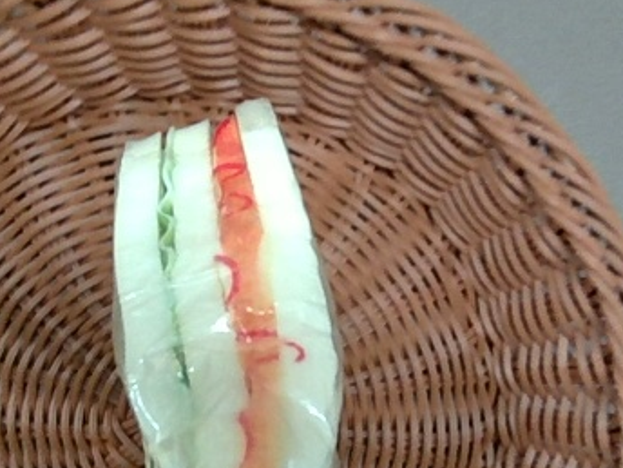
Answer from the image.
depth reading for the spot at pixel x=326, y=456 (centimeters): 14.2
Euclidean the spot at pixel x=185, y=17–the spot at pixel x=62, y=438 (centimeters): 14.5
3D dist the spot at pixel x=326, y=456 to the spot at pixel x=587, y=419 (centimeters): 10.9
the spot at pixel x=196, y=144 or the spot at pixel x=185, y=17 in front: spot at pixel x=196, y=144
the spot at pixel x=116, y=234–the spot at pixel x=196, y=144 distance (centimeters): 2.9
